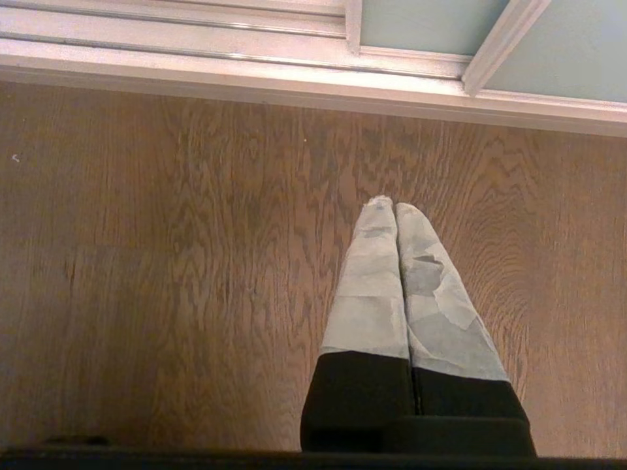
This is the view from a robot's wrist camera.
[request] Please report the distance between the lens and pixel (463, 211).
1) 120.3cm
2) 57.2cm
[reply] 2
[request] What's the camera depth reading for pixel (172, 431)?
1) 123.1cm
2) 12.5cm
3) 26.8cm
4) 57.4cm
[reply] 4
[request] From this vantage point, how far off is pixel (104, 126)?
1) 18.2cm
2) 33.1cm
3) 60.3cm
[reply] 3
[request] Find the distance between pixel (475, 203) and the camera.
1) 57.2cm
2) 113.4cm
3) 28.8cm
[reply] 1
[request] At what distance from the camera does pixel (343, 219) appear?
1) 57.5cm
2) 81.8cm
[reply] 1
[request] How far from pixel (343, 219) is pixel (475, 203)?
1) 18.7cm
2) 10.5cm
[reply] 1
